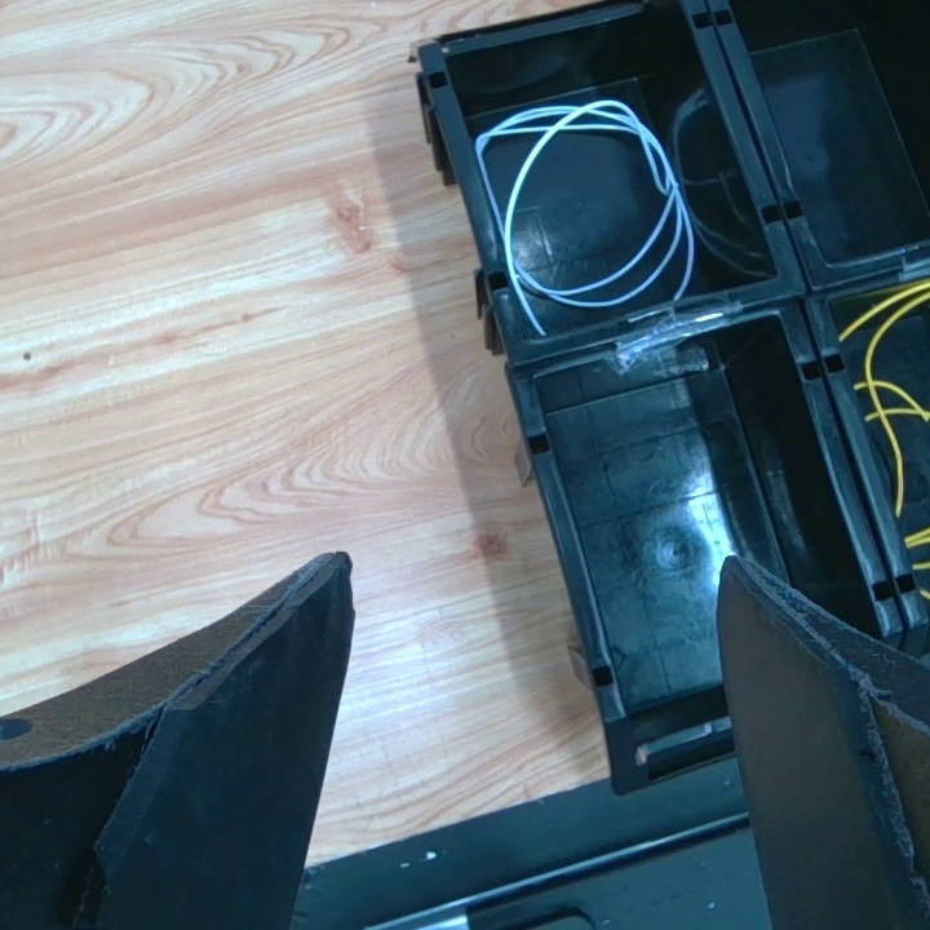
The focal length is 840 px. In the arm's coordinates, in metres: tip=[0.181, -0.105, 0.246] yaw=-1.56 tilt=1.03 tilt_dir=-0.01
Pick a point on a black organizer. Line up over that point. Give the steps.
Black organizer: pixel (708, 454)
Where the gripper would land: (513, 595)
Offset right in the image ≈ 0.092 m
Offset up in the image ≈ 0.067 m
Image right, in the arm's axes = (cos(yaw), sin(yaw)) = (cos(-1.56), sin(-1.56)) = (0.011, -1.000)
Image up, in the arm's axes = (-sin(yaw), cos(yaw)) = (1.000, 0.011)
Move = offset right · image right + offset up · image up = 0.092 · (0.011, -1.000) + 0.067 · (1.000, 0.011) = (0.068, -0.091) m
New position = tip + move = (0.181, -0.105) + (0.068, -0.091) = (0.249, -0.196) m
Distance to move = √(0.068² + (-0.091)²) = 0.114 m
Lined up to begin with (within 0.02 m)? 0.114 ≥ 0.02, so no
